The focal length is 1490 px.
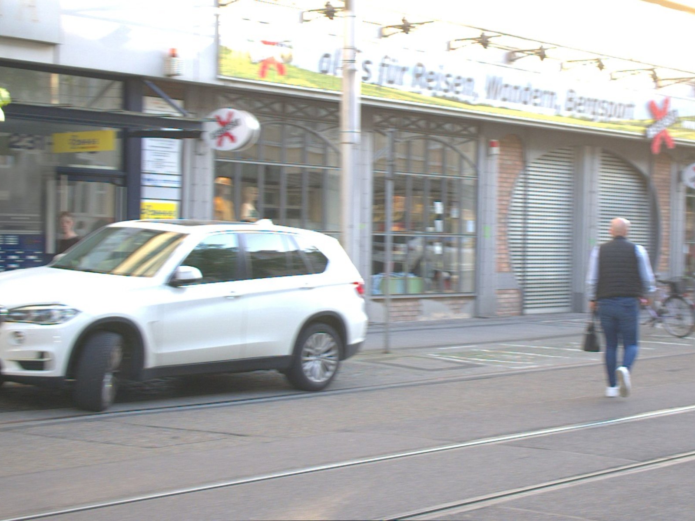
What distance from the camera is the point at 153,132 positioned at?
62.4 ft

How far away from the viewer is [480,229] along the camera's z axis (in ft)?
90.5

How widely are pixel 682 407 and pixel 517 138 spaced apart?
1346 centimetres

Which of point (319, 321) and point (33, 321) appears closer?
point (33, 321)

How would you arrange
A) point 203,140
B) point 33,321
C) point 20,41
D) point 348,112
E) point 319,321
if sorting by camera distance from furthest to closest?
point 348,112, point 203,140, point 20,41, point 319,321, point 33,321

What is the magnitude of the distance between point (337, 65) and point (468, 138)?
4.47 metres

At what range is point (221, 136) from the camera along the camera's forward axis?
2171 cm

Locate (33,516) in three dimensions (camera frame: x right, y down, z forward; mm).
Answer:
(-1800, 1455, 8534)

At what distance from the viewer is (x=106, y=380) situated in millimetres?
13234

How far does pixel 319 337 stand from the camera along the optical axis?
1575cm

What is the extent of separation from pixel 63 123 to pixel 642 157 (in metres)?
16.9

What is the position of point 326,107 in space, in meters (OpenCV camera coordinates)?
(-0.32, -2.36, 23.18)

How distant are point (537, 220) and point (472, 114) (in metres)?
3.61

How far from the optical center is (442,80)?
25.2 metres

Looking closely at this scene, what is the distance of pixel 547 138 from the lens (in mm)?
28943

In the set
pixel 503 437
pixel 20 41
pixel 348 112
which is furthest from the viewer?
pixel 348 112

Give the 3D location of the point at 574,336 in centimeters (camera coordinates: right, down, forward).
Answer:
(390, 130, 2565)

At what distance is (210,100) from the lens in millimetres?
21796

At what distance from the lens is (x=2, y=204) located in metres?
19.1

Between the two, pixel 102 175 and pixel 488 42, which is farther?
pixel 488 42

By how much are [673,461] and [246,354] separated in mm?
5057

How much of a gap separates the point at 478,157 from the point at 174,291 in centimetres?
1430

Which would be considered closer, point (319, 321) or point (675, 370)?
point (319, 321)
